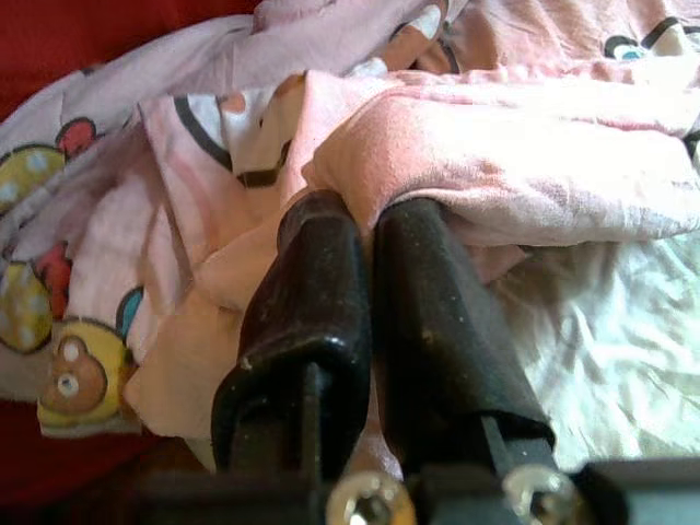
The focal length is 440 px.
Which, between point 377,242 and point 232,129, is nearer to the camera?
point 377,242

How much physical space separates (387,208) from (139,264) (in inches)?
9.84

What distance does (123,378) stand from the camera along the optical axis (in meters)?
0.265

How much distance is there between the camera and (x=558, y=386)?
0.261 meters

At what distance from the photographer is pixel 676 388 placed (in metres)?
0.274

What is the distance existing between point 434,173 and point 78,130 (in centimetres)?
35.2

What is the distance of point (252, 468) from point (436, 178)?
0.189 feet

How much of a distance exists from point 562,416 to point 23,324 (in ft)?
1.212

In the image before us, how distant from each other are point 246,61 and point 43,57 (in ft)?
0.497

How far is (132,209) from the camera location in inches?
11.46

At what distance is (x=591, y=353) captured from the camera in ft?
0.878

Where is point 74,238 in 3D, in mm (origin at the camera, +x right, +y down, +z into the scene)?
(-194, -14, 309)

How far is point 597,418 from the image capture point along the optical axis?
0.257 meters

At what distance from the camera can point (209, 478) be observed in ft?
0.170

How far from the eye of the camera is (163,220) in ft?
0.943

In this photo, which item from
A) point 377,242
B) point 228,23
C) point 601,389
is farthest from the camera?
point 228,23

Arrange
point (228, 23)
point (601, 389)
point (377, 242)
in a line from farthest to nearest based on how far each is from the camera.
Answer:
point (228, 23) > point (601, 389) > point (377, 242)

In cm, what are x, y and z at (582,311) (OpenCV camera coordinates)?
(14.9, 3.3, 27.3)

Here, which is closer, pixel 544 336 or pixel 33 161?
pixel 544 336

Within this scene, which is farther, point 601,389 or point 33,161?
point 33,161

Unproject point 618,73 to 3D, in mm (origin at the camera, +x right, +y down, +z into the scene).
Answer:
(222, -151, 350)

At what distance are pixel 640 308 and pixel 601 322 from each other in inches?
1.23

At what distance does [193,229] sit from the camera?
28.3 cm
